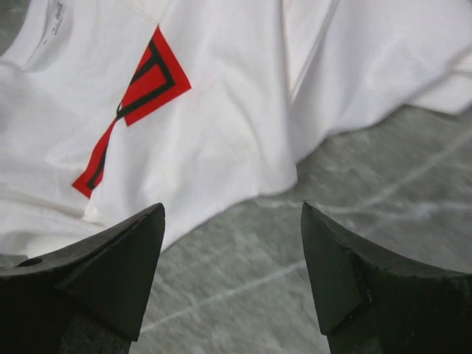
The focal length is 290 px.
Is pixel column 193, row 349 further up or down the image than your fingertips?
Down.

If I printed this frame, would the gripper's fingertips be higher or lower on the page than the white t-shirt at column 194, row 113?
Lower.

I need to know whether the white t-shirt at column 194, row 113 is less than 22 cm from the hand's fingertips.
Yes.

